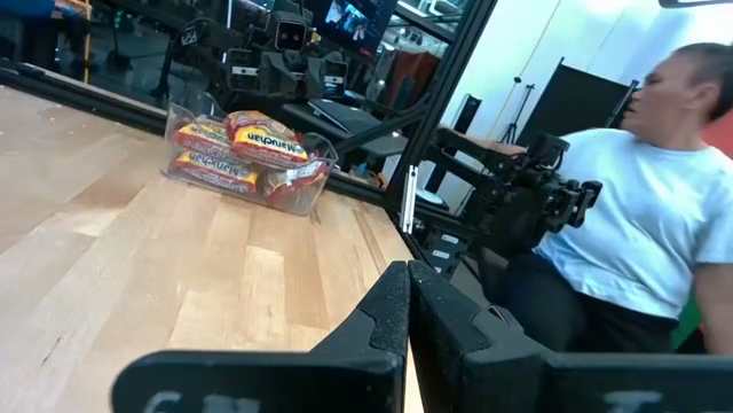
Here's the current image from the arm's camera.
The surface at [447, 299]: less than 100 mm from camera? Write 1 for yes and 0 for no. 1
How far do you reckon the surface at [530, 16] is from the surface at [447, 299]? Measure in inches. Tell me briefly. As the crow flies, the surface at [530, 16] to the surface at [447, 299] is 141 in.
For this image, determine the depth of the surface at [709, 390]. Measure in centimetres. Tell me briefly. From the lens, the surface at [709, 390] is about 4 cm away.
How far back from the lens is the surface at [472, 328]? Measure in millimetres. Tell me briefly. The z-distance from the camera to the surface at [472, 328] is 66 mm.
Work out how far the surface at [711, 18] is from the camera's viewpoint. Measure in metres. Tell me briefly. The surface at [711, 18] sits 2.51 m from the camera.
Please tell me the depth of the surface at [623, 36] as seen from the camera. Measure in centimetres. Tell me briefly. Seen from the camera, the surface at [623, 36] lies at a depth of 291 cm.
